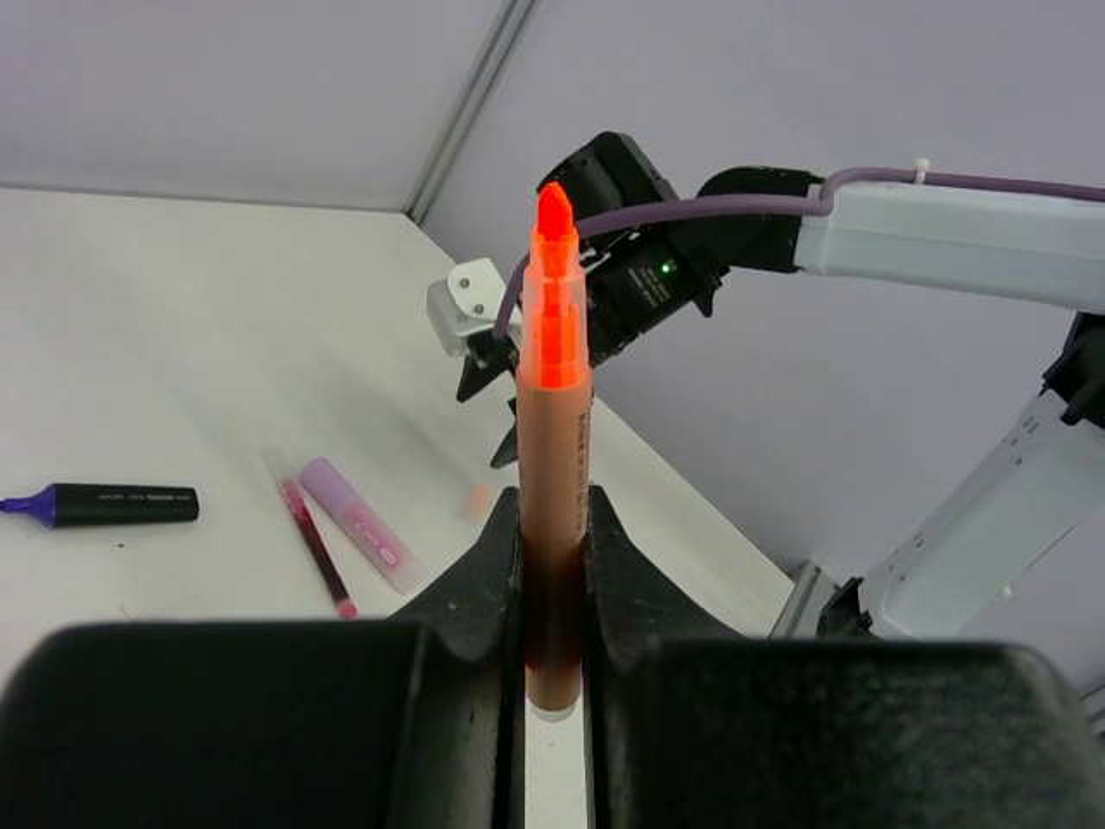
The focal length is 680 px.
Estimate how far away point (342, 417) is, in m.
0.56
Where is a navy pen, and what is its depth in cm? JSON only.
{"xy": [113, 501], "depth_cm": 38.4}
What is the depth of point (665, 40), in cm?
78.9
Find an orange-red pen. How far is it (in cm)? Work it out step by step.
Position in the image: (556, 398)
Opposite edges: (518, 447), (587, 449)
Size in the image = √((587 - 518)² + (449 - 447)²) = 69 px
Real size ≈ 1.1 cm
Distance from the camera = focal length · real size / size in the image = 680 · 1.1 / 69 = 10.8 cm
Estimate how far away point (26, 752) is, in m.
0.03
